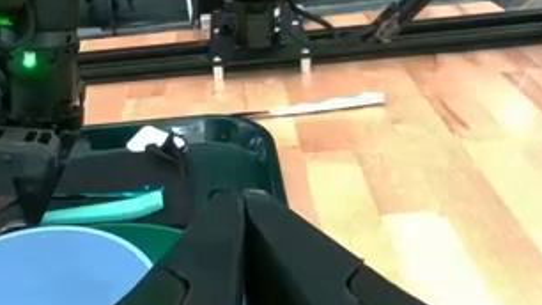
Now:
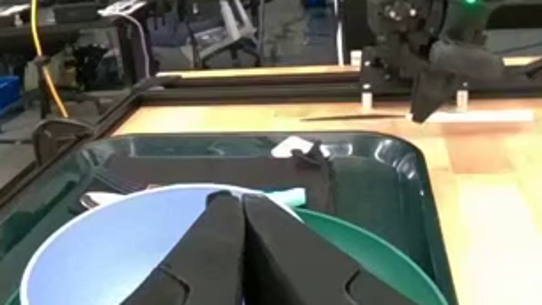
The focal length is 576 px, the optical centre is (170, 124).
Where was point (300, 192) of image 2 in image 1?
[157, 195]
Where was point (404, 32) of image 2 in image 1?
[250, 5]
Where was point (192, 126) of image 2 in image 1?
hidden
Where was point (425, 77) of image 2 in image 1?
[272, 48]
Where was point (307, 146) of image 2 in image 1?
[161, 137]
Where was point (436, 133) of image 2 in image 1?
[284, 108]
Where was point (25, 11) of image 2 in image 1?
out of view
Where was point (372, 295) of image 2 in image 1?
on the gripper
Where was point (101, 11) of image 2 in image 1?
out of view
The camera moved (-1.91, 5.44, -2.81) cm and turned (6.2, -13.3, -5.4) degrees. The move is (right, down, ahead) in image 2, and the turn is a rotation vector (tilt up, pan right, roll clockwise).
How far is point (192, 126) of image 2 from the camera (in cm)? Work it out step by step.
Same point in image 1: hidden, so can't triangulate
Estimated depth ≈ 70.8 cm
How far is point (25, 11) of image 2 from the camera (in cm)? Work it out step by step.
Same point in image 1: out of view, so can't triangulate
Estimated depth ≈ 226.6 cm
